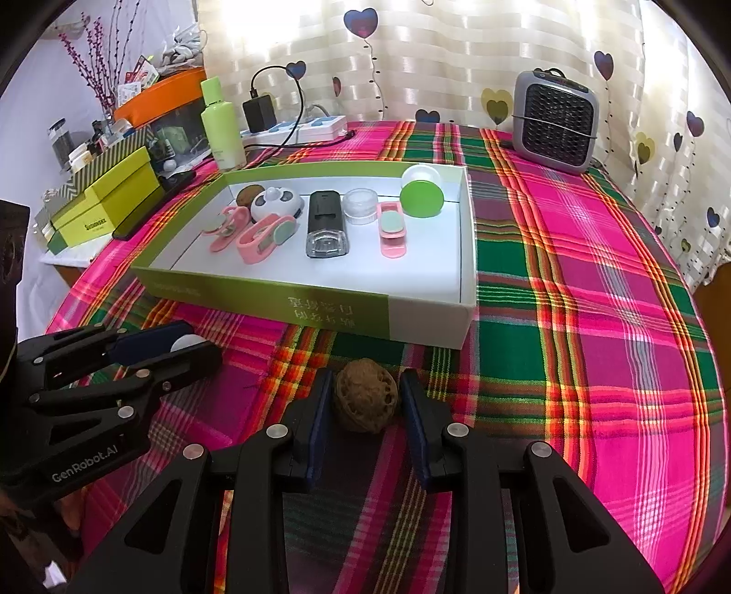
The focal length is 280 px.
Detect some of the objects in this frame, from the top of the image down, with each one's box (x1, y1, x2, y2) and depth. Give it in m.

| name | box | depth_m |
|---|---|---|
| green bottle | [201, 76, 246, 171] | 0.292 |
| black power adapter | [242, 88, 277, 133] | 0.373 |
| white power strip | [241, 116, 347, 146] | 0.361 |
| green and white box | [132, 161, 477, 349] | 0.161 |
| green round container | [400, 180, 444, 218] | 0.193 |
| white panda figurine | [250, 187, 304, 222] | 0.218 |
| clear plastic container | [342, 188, 378, 225] | 0.199 |
| pink clip | [376, 202, 407, 259] | 0.171 |
| pink clip | [202, 206, 251, 252] | 0.218 |
| pink clip | [236, 213, 297, 264] | 0.186 |

